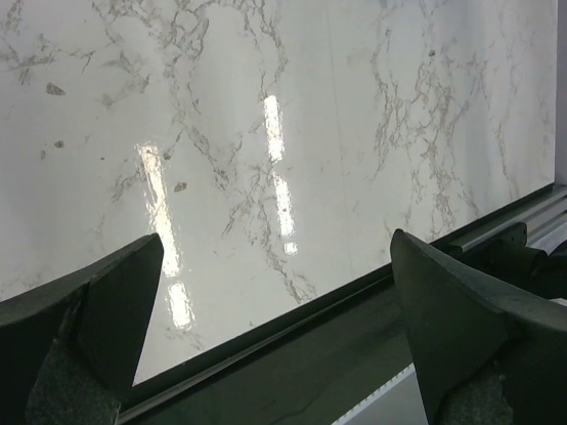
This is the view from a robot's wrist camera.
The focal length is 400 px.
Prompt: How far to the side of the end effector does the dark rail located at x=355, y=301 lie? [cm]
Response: 8.4 cm right to line up with the dark rail located at x=355, y=301.

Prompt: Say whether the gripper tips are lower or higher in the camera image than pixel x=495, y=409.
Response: In the camera image, the gripper tips appear higher than pixel x=495, y=409.

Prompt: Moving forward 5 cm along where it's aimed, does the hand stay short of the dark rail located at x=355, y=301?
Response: yep

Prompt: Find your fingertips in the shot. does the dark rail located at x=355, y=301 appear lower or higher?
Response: The dark rail located at x=355, y=301 is lower in the shot.

